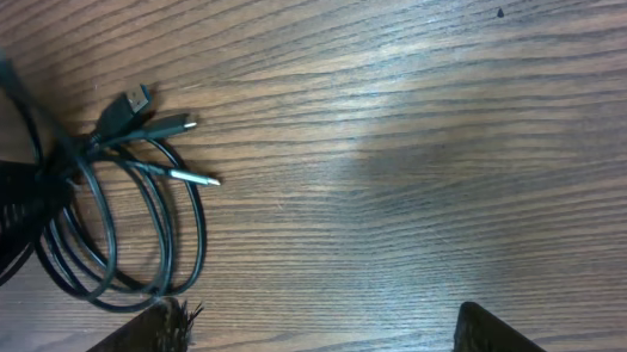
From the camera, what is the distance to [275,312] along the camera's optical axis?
0.824ft

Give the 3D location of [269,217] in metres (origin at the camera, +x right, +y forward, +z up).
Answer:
(-0.026, 0.236, -0.025)

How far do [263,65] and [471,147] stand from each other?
119mm

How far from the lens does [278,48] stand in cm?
21.0

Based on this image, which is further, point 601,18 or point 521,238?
point 521,238

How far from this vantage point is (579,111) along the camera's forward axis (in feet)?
0.578

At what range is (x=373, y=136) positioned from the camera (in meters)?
0.206

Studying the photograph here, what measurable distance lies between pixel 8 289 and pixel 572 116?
0.412 metres

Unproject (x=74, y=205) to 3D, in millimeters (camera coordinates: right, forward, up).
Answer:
(-168, 277, -21)

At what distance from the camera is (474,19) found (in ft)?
0.590

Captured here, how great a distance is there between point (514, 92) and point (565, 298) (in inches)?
4.42

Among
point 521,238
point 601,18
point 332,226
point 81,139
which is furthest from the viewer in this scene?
point 81,139

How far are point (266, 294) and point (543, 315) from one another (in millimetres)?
161

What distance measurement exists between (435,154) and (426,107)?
2.4 cm

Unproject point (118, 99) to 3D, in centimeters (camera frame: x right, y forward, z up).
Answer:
(-12.1, 24.5, 4.8)

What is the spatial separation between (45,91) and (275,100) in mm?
161

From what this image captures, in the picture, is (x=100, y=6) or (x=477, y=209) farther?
(x=100, y=6)

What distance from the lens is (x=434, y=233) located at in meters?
0.209

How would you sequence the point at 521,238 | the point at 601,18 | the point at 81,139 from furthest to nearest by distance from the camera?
1. the point at 81,139
2. the point at 521,238
3. the point at 601,18

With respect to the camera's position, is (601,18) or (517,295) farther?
(517,295)

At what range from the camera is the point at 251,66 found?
0.216 meters

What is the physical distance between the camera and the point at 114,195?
26.5 cm

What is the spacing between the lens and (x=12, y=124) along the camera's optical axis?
27.5 cm
